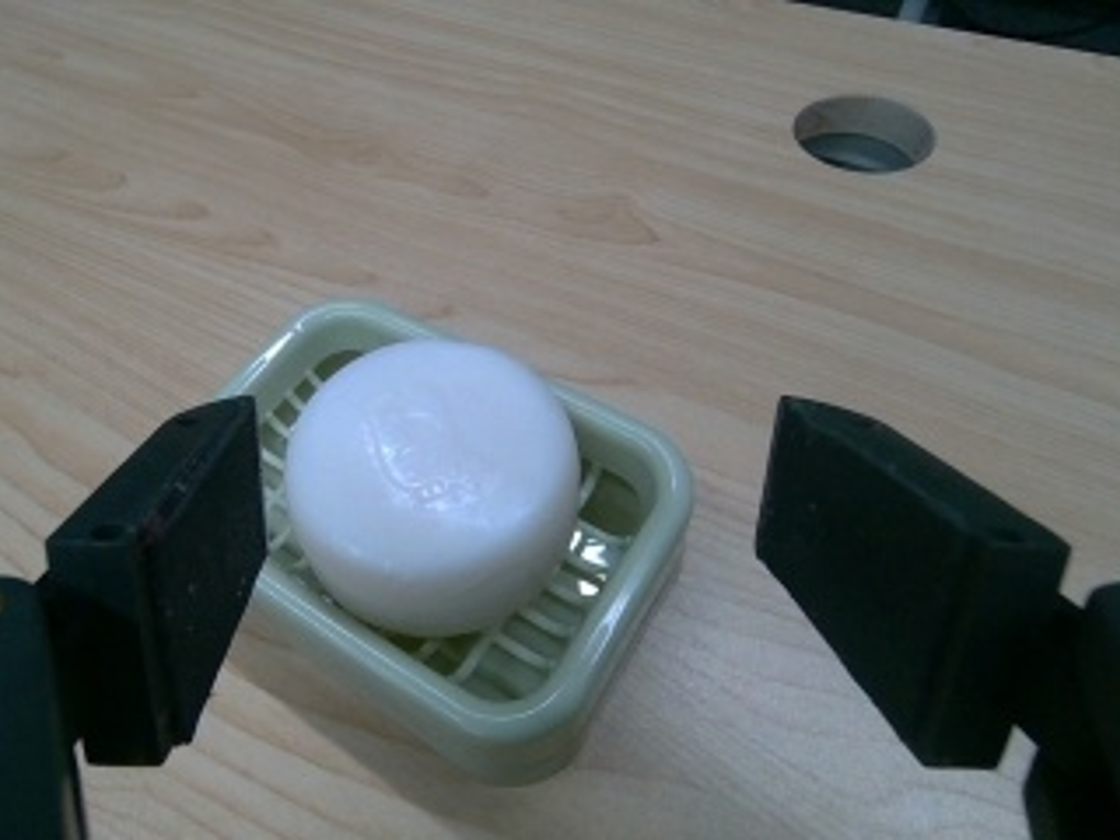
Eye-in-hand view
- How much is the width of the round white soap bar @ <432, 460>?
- 6.1 cm
